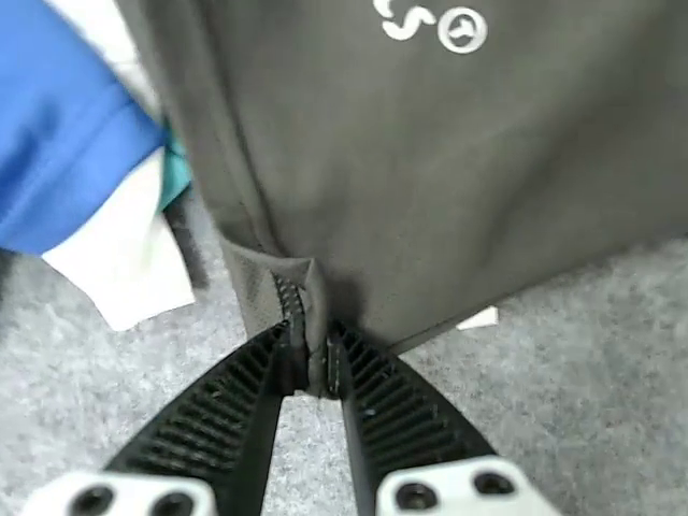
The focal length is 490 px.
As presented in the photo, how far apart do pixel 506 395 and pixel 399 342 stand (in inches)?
1.96

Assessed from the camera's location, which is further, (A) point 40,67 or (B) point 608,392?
(B) point 608,392

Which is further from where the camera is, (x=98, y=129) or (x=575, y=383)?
(x=575, y=383)

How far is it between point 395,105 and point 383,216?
33mm

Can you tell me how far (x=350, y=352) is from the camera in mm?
115

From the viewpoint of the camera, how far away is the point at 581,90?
0.468ft

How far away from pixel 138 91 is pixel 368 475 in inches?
4.46

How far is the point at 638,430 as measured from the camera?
7.00 inches

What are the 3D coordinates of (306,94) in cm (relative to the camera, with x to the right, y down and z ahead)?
(-0.7, -4.6, 14.3)

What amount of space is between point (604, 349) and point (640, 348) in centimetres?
1.2

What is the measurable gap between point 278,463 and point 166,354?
0.058 m

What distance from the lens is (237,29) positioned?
134 mm

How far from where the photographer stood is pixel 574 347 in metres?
0.173

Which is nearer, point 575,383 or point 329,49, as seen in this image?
point 329,49

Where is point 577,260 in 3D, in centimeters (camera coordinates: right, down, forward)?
(7.9, 0.3, 15.7)

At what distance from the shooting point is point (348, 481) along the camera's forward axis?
18.4 centimetres

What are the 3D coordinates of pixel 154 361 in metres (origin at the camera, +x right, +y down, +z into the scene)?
(-0.064, 0.040, 0.176)

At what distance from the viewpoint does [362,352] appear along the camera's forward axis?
0.380 ft

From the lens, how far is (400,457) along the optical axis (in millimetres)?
82

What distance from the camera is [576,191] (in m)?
0.152
